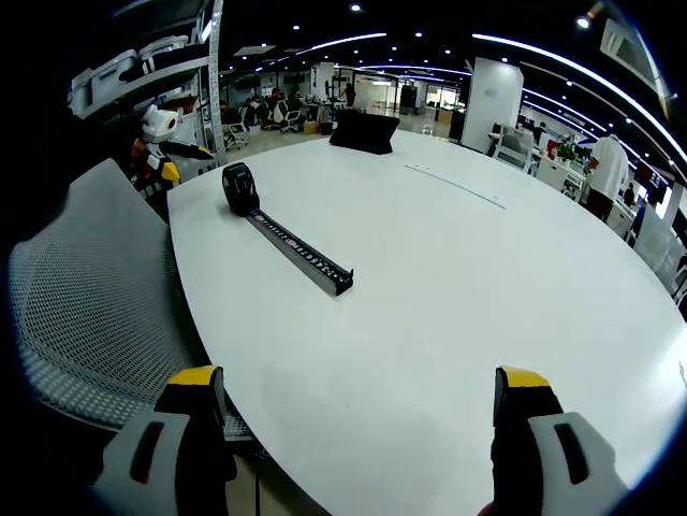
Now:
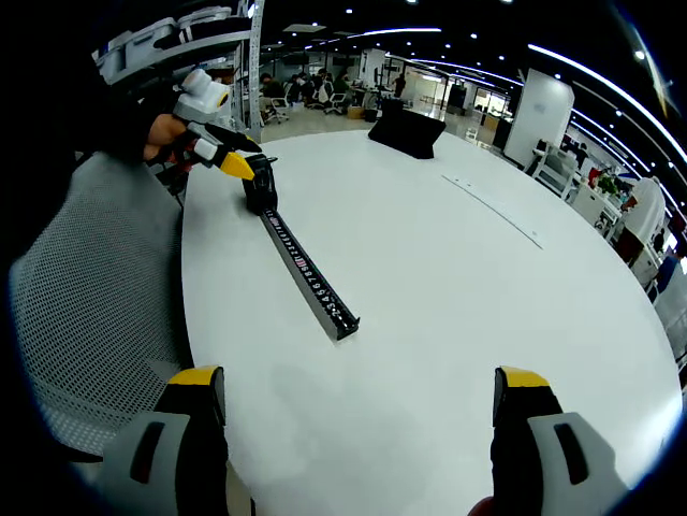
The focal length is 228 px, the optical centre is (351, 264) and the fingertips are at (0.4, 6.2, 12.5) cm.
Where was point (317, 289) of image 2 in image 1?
[310, 259]
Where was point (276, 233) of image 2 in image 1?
[263, 226]
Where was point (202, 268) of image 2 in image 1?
[198, 265]
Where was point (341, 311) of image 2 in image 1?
[335, 270]
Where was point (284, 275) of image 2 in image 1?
[277, 257]
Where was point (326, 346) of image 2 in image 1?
[325, 303]
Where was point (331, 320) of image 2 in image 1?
[329, 279]
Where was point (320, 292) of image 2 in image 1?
[313, 261]
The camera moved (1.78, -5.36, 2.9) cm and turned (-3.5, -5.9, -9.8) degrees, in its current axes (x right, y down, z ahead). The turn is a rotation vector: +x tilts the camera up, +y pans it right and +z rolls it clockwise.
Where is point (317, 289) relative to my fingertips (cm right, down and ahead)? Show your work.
In image 1: (310, 259)
Lens distortion: small
Without the rotation = (310, 259) rotated by (3.5, 5.9, 9.8) degrees = (336, 240)
Disparity in y = 240 - 289 = -49 px
Pixels from centre = 240 - 264 = -24 px
Depth = (focal length * move down - pixels from centre * move ahead) / disparity = (228 * (-5.36) - (-24) * 2.9) / (-49) = (-1222.08 - (-69.6)) / (-49) = -1152.48 / (-49) = 23.5 cm
Right of the camera = (x - centre x) * depth / focal length = (317 - 351) * 23.5 / 228 = -3.5 cm
Down from the camera = (y - centre y) * depth / focal length = (289 - 264) * 23.5 / 228 = 2.6 cm
Offset = (right, down, depth) - fingertips = (-3.5, 2.6, 23.5) - (0.4, 6.2, 12.5) = (-3.9, -3.6, 11.0) cm
Is that point where the fingertips would close? no
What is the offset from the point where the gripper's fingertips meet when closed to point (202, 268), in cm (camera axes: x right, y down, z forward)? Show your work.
In image 1: (198, 265)
Lens distortion: too large to triangulate
Depth: about 25.5 cm
Right of the camera: about -19.7 cm
Down from the camera: about 0.5 cm
Offset = (right, down, depth) - fingertips = (-19.7, 0.5, 25.5) - (0.4, 6.2, 12.5) = (-20.1, -5.7, 13.0) cm
Is that point where the fingertips would close? no
